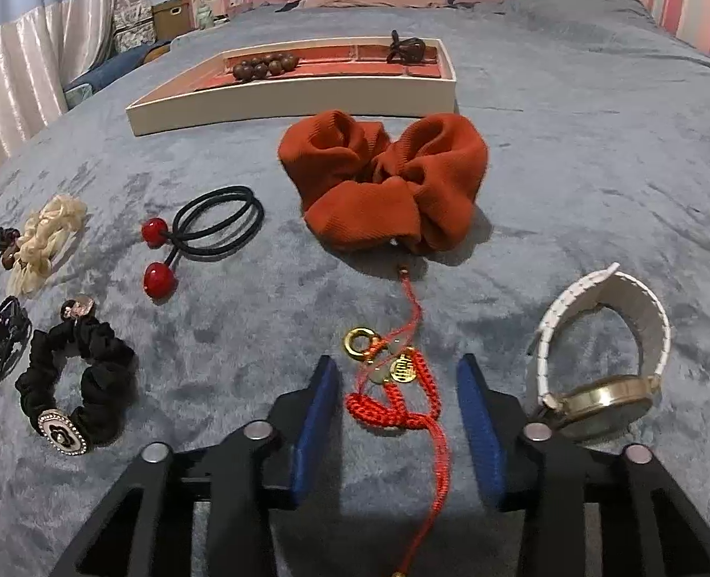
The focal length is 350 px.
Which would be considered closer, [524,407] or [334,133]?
[524,407]

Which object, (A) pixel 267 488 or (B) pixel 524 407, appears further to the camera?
(B) pixel 524 407

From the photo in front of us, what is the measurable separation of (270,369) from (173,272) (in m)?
0.075

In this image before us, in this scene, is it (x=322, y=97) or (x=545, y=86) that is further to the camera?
(x=545, y=86)

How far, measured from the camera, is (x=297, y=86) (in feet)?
0.834

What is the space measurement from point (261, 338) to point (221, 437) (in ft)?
0.139

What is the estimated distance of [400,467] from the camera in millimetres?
101

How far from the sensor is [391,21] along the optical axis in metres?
0.711

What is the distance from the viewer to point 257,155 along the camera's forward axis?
0.228 meters

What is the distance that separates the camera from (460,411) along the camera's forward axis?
0.363 feet

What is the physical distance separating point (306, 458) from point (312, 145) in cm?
12.7

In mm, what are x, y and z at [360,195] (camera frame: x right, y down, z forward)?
(2, -38, 141)

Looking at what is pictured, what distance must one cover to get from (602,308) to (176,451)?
0.188m

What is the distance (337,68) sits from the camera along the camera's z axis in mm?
387

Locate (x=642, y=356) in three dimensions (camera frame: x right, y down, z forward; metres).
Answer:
(0.124, 0.031, 0.114)

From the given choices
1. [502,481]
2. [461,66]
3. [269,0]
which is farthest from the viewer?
[269,0]

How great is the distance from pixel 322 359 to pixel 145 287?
9.3 centimetres

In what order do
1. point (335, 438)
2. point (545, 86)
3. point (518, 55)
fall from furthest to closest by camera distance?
point (518, 55)
point (545, 86)
point (335, 438)

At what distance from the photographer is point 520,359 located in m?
0.124

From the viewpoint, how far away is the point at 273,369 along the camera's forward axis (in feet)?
0.420

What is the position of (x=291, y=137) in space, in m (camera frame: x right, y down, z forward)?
(-0.031, -0.069, 0.152)

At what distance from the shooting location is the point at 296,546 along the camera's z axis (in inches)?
3.34

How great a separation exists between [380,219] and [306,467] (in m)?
0.095
